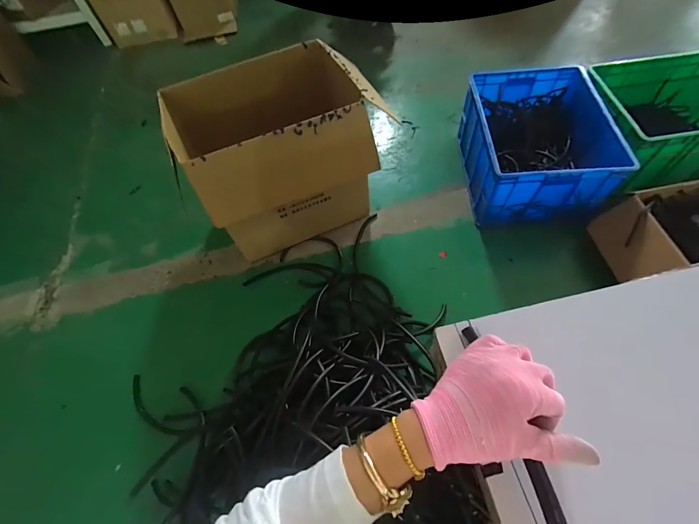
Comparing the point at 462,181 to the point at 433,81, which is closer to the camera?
the point at 462,181

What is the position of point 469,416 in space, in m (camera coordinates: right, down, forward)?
(0.095, 0.123, 0.264)

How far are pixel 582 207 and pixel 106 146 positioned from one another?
5.817 ft

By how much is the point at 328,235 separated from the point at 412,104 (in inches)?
32.73

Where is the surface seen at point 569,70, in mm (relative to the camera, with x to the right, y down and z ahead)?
(808, -704, 1218)

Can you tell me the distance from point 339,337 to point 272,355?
0.205 meters

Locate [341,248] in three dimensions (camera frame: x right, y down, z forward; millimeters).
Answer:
(-29, -49, 1180)

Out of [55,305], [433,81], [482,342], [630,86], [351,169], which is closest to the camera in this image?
[482,342]

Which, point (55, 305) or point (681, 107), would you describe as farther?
point (681, 107)

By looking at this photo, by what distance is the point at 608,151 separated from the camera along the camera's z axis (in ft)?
3.513

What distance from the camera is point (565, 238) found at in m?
1.143

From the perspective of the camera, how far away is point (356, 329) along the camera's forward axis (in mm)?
996

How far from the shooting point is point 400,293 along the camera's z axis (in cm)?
109.4

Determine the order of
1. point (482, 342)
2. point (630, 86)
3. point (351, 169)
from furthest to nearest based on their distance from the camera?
point (630, 86) → point (351, 169) → point (482, 342)

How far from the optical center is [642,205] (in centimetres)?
97.1

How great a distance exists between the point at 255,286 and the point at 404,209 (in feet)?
1.967

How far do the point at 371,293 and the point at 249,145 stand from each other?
0.556 m

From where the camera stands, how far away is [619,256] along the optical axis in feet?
3.294

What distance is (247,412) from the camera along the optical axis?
0.893m

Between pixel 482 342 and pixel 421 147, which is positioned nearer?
pixel 482 342

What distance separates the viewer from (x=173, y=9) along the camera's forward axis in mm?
1884

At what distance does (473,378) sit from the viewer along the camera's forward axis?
284mm

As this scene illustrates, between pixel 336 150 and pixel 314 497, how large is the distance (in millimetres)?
824
